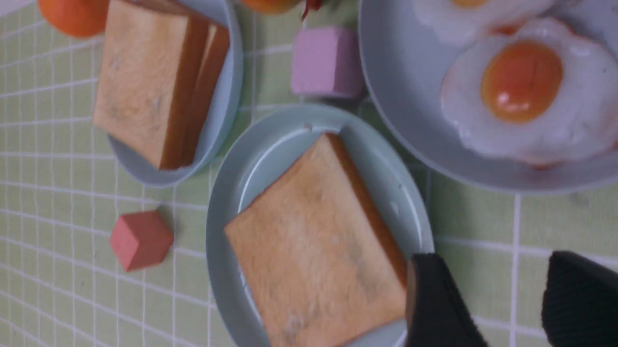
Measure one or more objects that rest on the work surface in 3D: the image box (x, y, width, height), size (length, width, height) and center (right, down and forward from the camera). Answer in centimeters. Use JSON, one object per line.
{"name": "pink cube", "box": [291, 27, 74, 71], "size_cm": [4.0, 3.5, 3.4], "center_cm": [1.5, -6.6, 27.7]}

